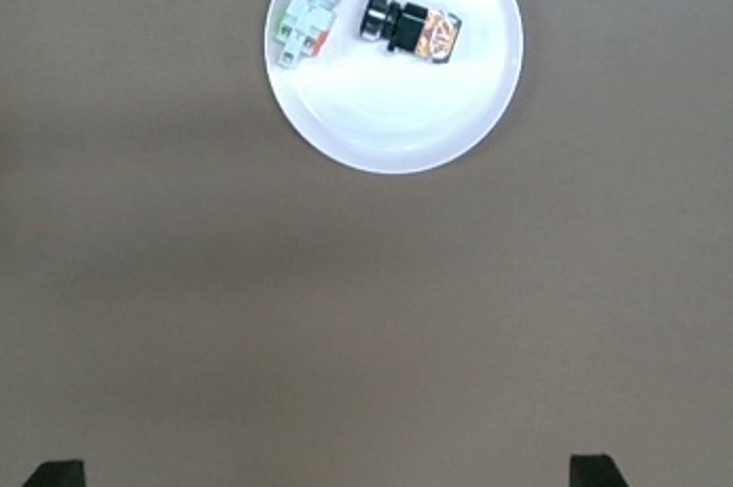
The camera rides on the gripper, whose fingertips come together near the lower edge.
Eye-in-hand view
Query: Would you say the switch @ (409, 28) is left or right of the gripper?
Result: right
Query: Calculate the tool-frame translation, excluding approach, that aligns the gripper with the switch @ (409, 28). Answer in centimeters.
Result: 3.5 centimeters to the right; 11.4 centimeters up
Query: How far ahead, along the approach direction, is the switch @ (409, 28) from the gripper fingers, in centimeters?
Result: about 43.0 centimeters
